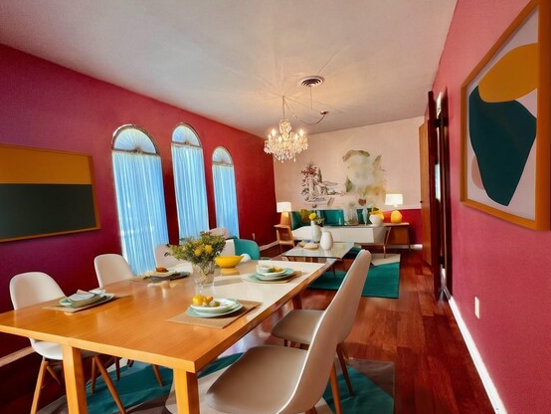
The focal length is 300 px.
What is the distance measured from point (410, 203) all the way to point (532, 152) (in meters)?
5.73

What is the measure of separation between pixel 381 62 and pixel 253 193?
13.2ft

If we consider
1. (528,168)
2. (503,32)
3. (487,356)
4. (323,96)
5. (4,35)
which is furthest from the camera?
(323,96)

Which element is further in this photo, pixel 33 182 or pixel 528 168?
pixel 33 182

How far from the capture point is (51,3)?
86.7 inches

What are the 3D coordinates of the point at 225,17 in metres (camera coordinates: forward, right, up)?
(2.46, -0.40, 1.51)

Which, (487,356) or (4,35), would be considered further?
(4,35)

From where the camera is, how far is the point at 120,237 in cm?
369

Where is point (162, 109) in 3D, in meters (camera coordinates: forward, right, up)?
(4.43, -1.63, 1.40)

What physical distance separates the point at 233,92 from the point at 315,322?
3332 mm

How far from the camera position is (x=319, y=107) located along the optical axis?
518 centimetres

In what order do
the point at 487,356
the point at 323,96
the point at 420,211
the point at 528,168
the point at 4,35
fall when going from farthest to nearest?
1. the point at 420,211
2. the point at 323,96
3. the point at 4,35
4. the point at 487,356
5. the point at 528,168

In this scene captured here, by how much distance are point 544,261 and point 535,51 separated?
29.2 inches

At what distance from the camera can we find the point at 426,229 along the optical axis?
4.55 metres

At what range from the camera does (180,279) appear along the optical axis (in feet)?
6.64

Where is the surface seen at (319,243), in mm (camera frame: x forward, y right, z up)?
(4177, 617, -508)

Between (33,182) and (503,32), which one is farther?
(33,182)

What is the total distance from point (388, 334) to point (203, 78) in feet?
11.1

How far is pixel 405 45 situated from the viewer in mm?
3093

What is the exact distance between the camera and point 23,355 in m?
2.67

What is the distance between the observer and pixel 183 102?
14.6 ft

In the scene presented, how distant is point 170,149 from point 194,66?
62.8 inches

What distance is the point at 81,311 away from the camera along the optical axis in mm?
1488
